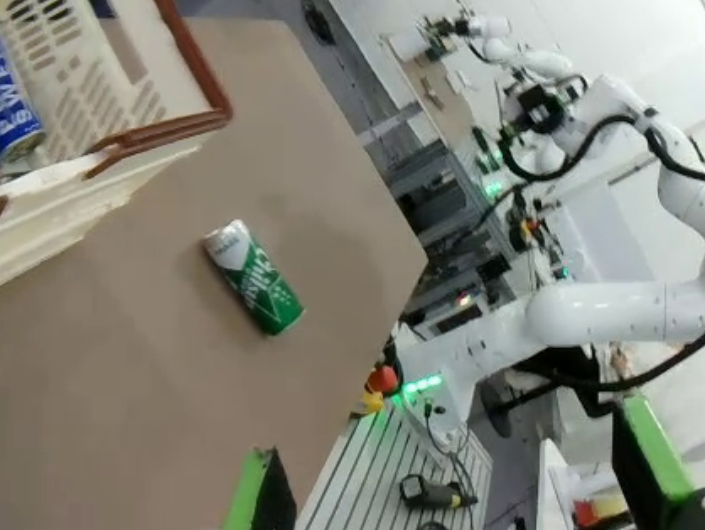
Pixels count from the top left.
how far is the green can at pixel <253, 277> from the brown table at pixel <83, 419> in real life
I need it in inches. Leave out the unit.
10.6
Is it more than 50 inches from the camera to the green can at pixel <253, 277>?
no
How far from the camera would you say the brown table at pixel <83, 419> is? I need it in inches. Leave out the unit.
17.7
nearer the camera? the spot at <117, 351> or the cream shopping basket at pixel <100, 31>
cream shopping basket at pixel <100, 31>
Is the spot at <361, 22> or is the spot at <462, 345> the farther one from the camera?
spot at <361, 22>
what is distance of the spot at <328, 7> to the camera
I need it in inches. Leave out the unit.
184.9
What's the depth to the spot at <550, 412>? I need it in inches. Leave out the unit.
158.6
